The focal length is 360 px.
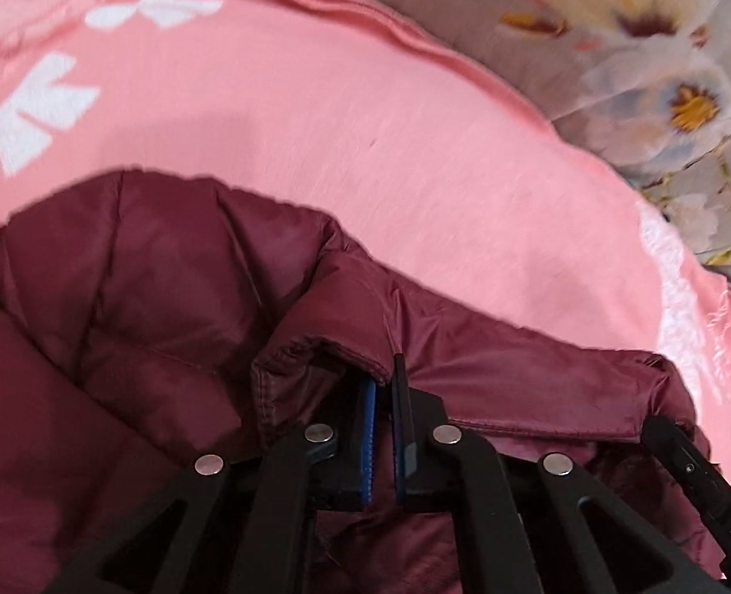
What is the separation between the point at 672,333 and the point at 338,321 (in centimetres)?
36.4

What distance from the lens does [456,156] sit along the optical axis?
8.36 inches

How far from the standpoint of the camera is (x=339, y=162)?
0.180 meters

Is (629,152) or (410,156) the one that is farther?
(629,152)

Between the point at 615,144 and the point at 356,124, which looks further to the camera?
the point at 615,144

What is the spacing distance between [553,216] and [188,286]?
0.757ft

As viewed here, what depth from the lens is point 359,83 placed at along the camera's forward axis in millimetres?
212

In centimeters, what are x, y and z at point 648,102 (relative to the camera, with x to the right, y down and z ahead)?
(27.5, -18.4, 22.4)

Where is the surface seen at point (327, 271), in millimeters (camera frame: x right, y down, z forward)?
(-13, -9, 124)

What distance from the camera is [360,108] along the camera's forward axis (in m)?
0.202

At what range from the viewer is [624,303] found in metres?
0.235

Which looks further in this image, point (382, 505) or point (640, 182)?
point (640, 182)

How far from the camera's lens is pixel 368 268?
136 millimetres

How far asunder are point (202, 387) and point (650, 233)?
454 mm

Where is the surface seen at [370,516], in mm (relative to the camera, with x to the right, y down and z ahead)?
(1, 74, 104)

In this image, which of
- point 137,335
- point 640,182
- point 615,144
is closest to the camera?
point 137,335

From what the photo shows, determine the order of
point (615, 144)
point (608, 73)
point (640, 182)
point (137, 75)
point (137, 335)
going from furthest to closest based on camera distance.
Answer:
point (640, 182) > point (615, 144) > point (608, 73) > point (137, 75) > point (137, 335)

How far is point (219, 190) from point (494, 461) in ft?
0.407

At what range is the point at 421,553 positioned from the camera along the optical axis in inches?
3.96

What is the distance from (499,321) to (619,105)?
28.4cm

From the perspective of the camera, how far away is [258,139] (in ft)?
0.554

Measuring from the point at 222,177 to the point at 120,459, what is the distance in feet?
0.423

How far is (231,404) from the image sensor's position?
103 millimetres
